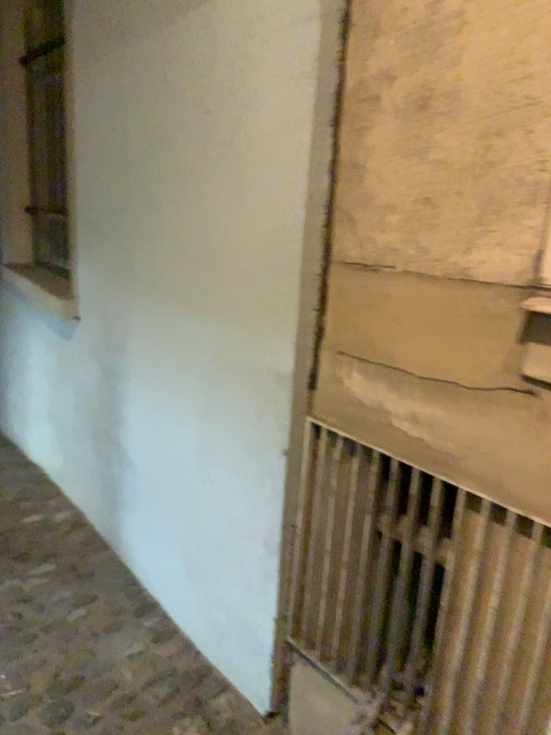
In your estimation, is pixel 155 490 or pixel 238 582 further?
pixel 155 490

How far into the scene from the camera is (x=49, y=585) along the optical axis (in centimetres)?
236

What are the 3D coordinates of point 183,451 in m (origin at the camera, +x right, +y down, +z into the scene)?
(-0.29, 0.30, 2.00)

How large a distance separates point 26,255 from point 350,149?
2.91 meters

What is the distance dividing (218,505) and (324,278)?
2.63 feet

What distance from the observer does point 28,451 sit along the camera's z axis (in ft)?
12.4

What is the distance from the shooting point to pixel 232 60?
5.03 feet

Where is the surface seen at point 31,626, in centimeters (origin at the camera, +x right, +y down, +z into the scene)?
(-84, 92, 213)

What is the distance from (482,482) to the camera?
1.12 meters

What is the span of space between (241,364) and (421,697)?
2.89 feet

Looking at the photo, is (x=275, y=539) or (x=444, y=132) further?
(x=275, y=539)

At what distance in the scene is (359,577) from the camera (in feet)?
4.65

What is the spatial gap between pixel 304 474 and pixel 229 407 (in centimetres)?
34

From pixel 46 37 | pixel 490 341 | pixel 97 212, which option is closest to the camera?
pixel 490 341

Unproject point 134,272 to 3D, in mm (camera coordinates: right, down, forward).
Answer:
(-507, -315, 2240)

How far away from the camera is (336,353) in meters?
1.39

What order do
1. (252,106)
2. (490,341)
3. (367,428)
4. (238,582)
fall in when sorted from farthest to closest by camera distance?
(238,582)
(252,106)
(367,428)
(490,341)

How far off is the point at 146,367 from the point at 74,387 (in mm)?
977

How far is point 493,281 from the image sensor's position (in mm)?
1066

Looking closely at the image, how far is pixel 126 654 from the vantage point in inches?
77.5

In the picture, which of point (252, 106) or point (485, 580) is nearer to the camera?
point (485, 580)

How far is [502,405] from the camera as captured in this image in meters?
1.08

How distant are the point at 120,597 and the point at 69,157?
6.74ft
